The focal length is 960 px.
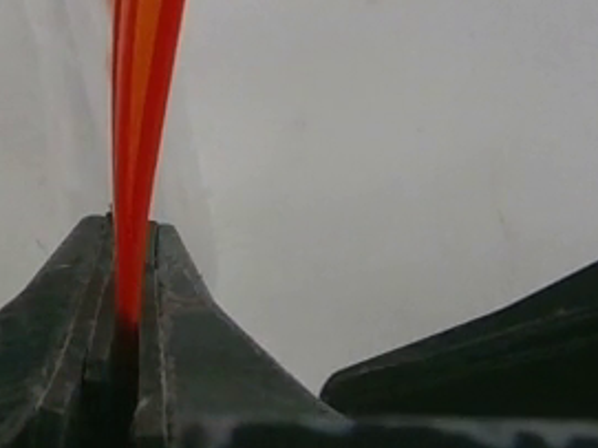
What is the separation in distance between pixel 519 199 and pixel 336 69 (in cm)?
13.0

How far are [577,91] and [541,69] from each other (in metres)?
0.031

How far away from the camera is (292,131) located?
0.460 metres

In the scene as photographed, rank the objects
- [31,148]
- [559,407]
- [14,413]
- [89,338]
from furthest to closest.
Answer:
[31,148] → [559,407] → [89,338] → [14,413]

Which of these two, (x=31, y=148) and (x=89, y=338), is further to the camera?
(x=31, y=148)

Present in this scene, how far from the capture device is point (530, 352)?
18.4 cm

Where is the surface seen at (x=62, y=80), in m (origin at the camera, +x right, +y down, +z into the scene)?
(-0.100, -0.060, 0.392)

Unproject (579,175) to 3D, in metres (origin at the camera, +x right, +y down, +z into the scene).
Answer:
(0.159, -0.030, 0.580)

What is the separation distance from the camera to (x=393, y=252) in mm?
476

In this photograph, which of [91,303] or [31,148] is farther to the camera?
[31,148]

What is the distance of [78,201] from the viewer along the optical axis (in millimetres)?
381

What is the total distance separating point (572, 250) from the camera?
0.555 meters

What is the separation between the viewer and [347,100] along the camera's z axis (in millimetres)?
487

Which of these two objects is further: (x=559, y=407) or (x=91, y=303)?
(x=559, y=407)

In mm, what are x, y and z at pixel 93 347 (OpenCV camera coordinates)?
(-21, 12, 96)

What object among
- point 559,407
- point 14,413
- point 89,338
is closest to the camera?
point 14,413

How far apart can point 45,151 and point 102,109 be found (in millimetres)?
34

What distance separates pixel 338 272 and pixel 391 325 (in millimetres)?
36

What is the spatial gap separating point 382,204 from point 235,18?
11.6cm

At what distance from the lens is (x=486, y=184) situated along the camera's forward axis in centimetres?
53.1

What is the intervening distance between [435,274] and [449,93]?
0.354 ft

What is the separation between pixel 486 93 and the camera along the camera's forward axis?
1.817 ft

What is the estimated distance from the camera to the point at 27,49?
0.386 m
